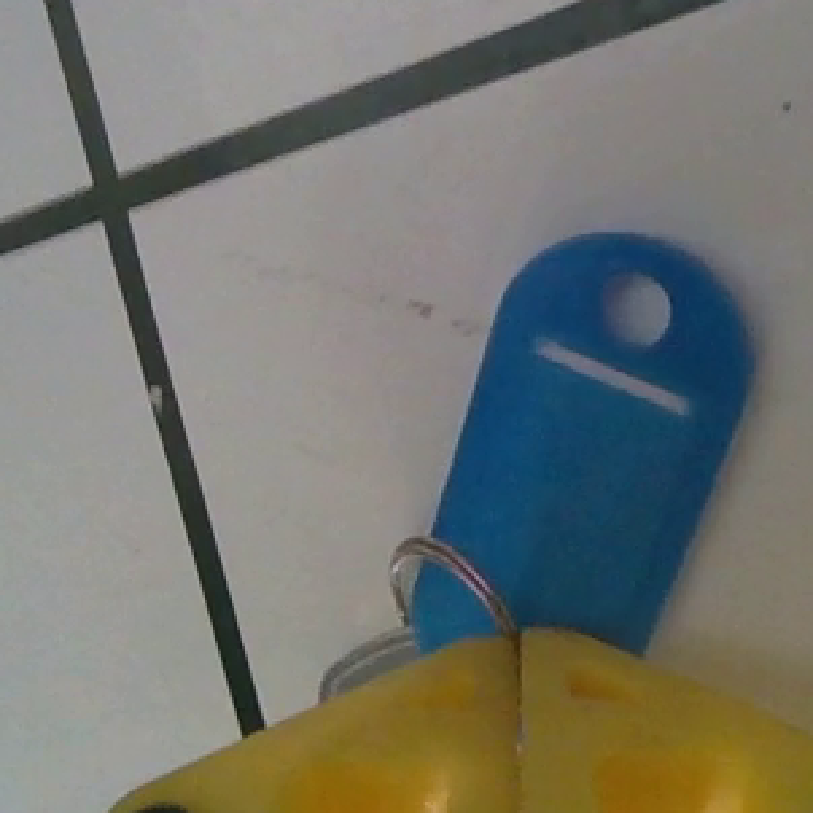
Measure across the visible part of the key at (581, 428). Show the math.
Real size: about 2.2 cm
Edges: (475, 393), (720, 475)
Size in pixels = sqrt((720 - 475)^2 + (475 - 393)^2) = 258 px
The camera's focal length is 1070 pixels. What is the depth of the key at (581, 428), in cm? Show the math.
Distance = focal length * real size / size in pixels = 1070 * 2.2 / 258 = 9.1 cm
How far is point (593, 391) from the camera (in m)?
0.088
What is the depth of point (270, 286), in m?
0.107
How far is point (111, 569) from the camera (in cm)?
12.3
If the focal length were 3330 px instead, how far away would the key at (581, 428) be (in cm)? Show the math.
Distance = focal length * real size / size in pixels = 3330 * 2.2 / 258 = 28.4 cm
